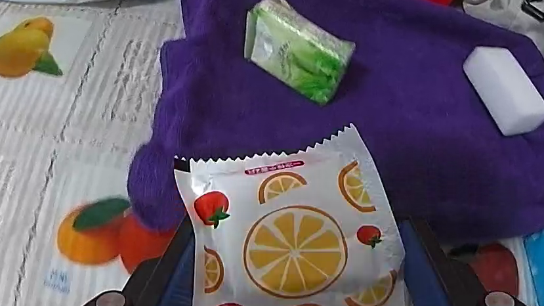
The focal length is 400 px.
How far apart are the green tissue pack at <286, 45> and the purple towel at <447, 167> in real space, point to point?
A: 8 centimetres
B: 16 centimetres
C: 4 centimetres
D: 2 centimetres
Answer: B
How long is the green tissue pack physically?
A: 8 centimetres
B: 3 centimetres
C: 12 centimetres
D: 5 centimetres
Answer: A
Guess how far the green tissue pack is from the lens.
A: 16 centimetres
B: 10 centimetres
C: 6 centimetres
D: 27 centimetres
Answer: D
